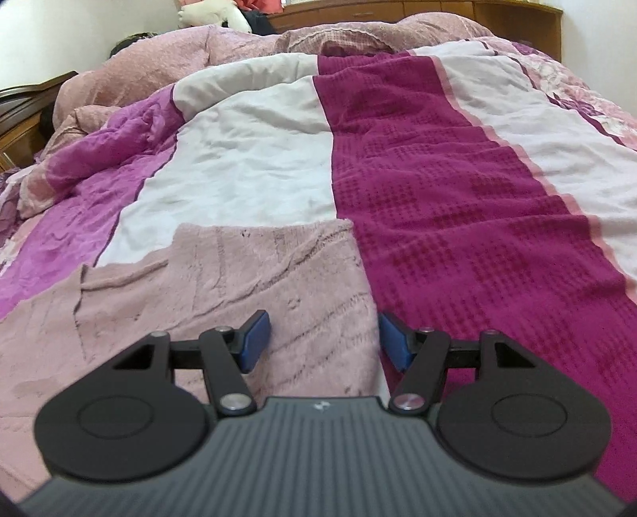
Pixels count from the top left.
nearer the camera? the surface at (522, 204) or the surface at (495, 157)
The surface at (522, 204)

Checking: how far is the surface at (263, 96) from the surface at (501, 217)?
39.4 cm

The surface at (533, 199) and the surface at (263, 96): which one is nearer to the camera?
The surface at (533, 199)

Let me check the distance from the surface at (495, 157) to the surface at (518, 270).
13.3 cm

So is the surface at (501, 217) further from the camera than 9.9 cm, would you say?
Yes

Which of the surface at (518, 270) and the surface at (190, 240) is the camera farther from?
The surface at (190, 240)

